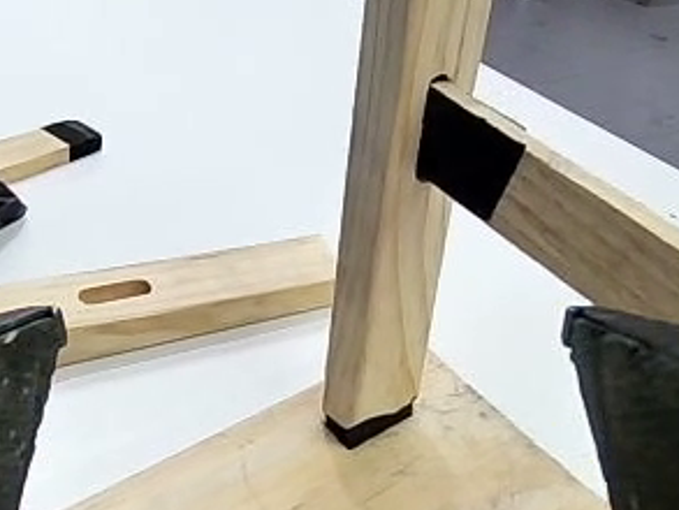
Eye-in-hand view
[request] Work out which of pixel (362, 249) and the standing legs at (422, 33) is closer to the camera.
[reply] the standing legs at (422, 33)
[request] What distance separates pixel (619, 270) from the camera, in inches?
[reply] approximately 7.0 inches
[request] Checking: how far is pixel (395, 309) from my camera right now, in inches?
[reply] approximately 9.5 inches
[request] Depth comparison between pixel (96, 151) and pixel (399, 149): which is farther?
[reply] pixel (96, 151)
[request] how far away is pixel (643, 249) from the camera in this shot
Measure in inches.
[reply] approximately 6.8 inches
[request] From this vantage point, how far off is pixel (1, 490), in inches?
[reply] approximately 3.3 inches
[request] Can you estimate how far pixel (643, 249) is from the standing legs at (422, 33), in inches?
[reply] approximately 3.2 inches
